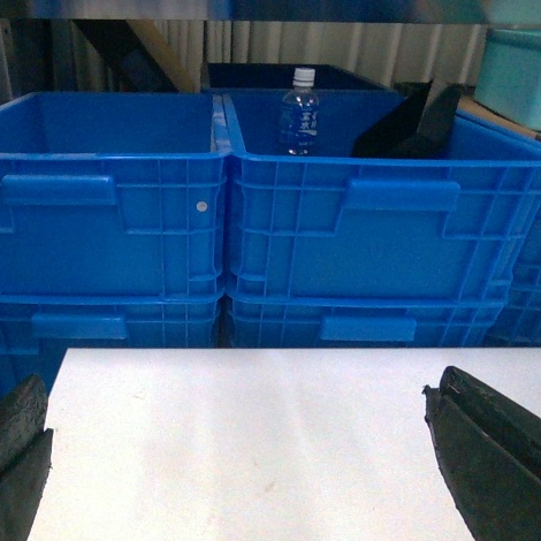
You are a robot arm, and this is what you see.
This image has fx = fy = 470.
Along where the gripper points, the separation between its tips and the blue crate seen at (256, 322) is 0.353 m.
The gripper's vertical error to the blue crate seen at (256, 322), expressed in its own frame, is 0.230 m down.
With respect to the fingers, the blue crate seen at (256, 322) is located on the right.
